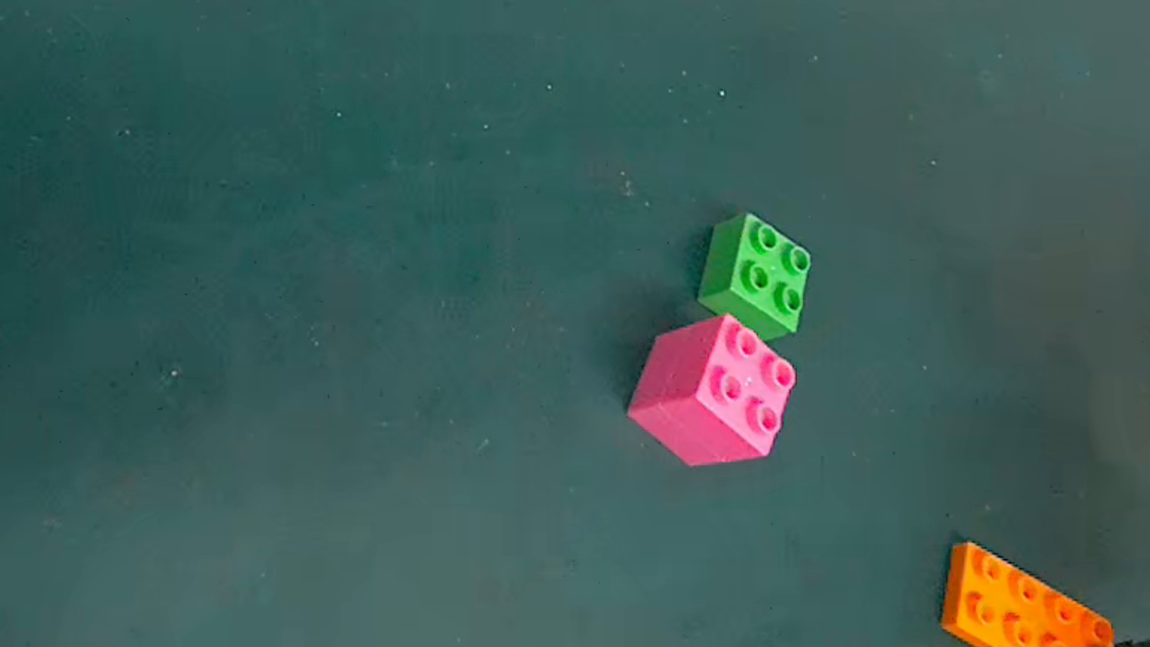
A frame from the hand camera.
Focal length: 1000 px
- How wide is the pink brick seen at (711,388), so I know how far to open the claw? Round it. Tell me briefly.
- About 0.05 meters.
- What's the distance to the pink brick seen at (711,388) from the camera position? Round it. Tell me briefly.
- Looks like 0.31 meters.
- What is the depth value of the green brick seen at (760,264)? Round it. Tell me briefly.
- 0.36 meters from the camera.
